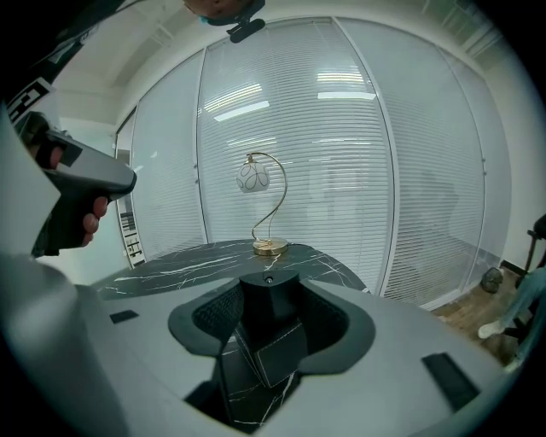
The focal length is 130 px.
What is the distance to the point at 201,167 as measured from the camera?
2.354 feet

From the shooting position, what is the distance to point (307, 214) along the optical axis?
2.041ft

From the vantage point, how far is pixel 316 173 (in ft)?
1.890

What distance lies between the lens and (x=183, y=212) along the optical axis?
0.807 meters

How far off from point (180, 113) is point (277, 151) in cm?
86.3

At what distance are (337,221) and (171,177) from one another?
1129 mm

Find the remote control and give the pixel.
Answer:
(268, 294)

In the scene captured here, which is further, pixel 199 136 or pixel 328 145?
pixel 199 136

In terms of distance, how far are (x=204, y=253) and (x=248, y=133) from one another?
0.649 meters

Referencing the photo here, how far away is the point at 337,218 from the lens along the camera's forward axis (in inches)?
23.18

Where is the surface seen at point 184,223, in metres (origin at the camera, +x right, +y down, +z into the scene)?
(-0.638, 0.040, 0.823)

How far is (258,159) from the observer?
631mm

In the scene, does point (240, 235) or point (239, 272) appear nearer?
point (239, 272)

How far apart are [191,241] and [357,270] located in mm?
1082

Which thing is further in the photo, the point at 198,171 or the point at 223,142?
the point at 198,171

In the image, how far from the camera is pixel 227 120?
630 mm

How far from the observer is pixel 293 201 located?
0.628 meters

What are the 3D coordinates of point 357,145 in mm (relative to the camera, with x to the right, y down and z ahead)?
(401, -341, 497)
